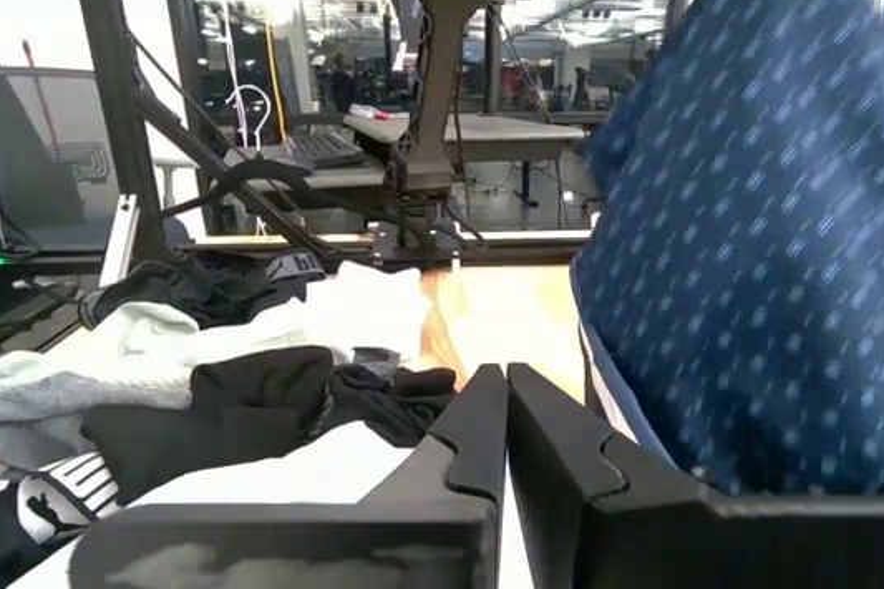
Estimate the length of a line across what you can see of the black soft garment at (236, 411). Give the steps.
True size ≈ 15.3 cm
Edges: (101, 454), (326, 384)
Size in pixels = sqrt((326 - 101)^2 + (454 - 384)^2) = 236 px
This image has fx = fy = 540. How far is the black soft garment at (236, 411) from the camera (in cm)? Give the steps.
Distance = focal length * true size / size in pixels = 540 * 15.3 / 236 = 35.0 cm
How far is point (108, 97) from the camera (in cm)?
64.7
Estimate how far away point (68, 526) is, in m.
0.278
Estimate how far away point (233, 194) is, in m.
0.710
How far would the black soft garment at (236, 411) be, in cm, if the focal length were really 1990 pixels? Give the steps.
Distance = focal length * true size / size in pixels = 1990 * 15.3 / 236 = 129.0 cm
